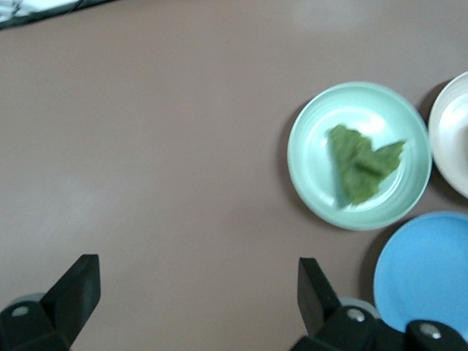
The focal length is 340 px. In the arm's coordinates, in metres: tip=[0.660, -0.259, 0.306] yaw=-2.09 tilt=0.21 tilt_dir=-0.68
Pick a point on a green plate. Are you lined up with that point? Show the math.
Green plate: at (368, 107)
Spot straight below the gripper: (206, 216)
Offset right in the image ~ 0.235 m
Offset up in the image ~ 0.151 m
Image right, in the arm's axes = (cos(yaw), sin(yaw)) = (cos(-2.09), sin(-2.09)) = (-0.496, -0.868)
Image up, in the arm's axes = (-sin(yaw), cos(yaw)) = (0.868, -0.496)
Move = offset right * image right + offset up * image up = 0.235 * (-0.496, -0.868) + 0.151 * (0.868, -0.496) = (0.015, -0.279) m
New position = tip + move = (0.660, -0.259) + (0.015, -0.279) = (0.675, -0.538) m
Distance to move = sqrt(0.015**2 + (-0.279)**2) = 0.279 m
Lined up (within 0.02 m)? 0.279 >= 0.02, so no
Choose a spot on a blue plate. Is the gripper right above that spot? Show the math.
Blue plate: at (436, 273)
Spot straight below the gripper: (206, 216)
Offset right in the image ~ 0.316 m
Offset up in the image ~ -0.083 m
Image right, in the arm's axes = (cos(yaw), sin(yaw)) = (cos(-2.09), sin(-2.09)) = (-0.496, -0.868)
Image up, in the arm's axes = (-sin(yaw), cos(yaw)) = (0.868, -0.496)
Move = offset right * image right + offset up * image up = 0.316 * (-0.496, -0.868) + (-0.083) * (0.868, -0.496) = (-0.229, -0.233) m
New position = tip + move = (0.660, -0.259) + (-0.229, -0.233) = (0.431, -0.492) m
Distance to move = sqrt((-0.229)**2 + (-0.233)**2) = 0.327 m
Lined up (within 0.02 m)? 0.327 >= 0.02, so no
